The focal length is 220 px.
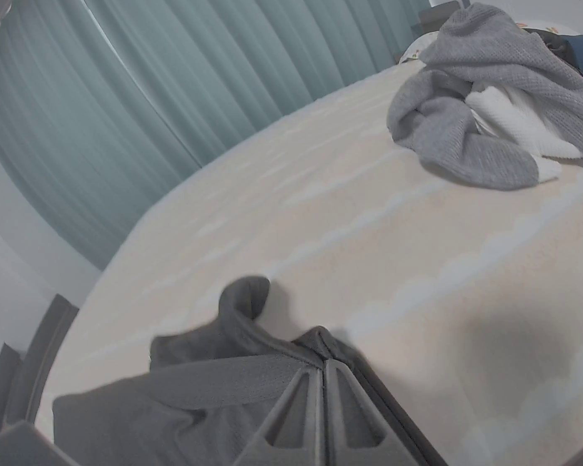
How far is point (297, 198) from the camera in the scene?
0.773 ft

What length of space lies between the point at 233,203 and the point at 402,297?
29.5 centimetres

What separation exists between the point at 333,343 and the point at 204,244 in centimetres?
24.1

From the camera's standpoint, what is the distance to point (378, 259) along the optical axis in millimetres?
126

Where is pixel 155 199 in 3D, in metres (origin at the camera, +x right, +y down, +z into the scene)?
(-0.970, -0.253, 1.421)

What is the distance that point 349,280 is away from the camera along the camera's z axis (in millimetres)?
127

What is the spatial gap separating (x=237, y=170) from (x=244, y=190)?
0.581ft

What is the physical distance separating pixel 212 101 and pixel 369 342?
137.3 cm

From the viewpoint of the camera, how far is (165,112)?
3.630 ft

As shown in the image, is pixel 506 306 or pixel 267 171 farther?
pixel 267 171

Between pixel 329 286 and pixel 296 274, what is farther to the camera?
pixel 296 274

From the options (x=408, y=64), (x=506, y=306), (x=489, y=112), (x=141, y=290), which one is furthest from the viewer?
(x=408, y=64)

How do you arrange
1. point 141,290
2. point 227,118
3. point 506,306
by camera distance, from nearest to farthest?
point 506,306 < point 141,290 < point 227,118

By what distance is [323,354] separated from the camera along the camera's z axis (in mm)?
89

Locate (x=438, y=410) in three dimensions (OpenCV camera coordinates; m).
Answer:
(0.057, 0.070, 0.056)

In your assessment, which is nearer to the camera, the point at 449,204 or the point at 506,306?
the point at 506,306

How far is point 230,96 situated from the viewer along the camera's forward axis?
1.092 m

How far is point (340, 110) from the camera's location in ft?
1.560

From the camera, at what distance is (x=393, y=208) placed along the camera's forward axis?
0.497 ft

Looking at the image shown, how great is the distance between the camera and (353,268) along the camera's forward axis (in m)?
0.132

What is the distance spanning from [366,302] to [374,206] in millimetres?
85

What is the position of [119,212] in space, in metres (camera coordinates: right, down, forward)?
(-1.348, -0.184, 1.467)

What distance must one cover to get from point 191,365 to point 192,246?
214mm
